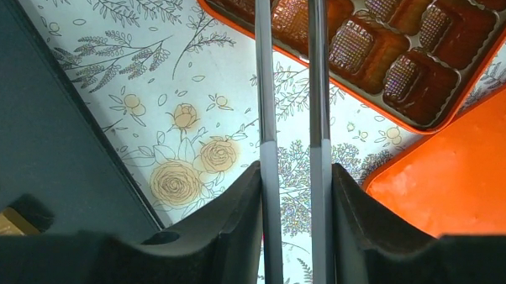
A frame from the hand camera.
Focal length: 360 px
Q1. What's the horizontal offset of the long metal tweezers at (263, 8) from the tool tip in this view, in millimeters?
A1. Estimate: 13 mm left.

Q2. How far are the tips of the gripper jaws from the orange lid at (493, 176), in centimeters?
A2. That's about 24.4 cm.

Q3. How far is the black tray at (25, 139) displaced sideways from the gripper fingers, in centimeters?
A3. Probably 19.6 cm left.

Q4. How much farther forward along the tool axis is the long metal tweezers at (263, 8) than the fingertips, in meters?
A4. The long metal tweezers at (263, 8): 0.038 m.

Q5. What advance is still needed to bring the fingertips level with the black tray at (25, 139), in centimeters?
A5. Roughly 7.3 cm.

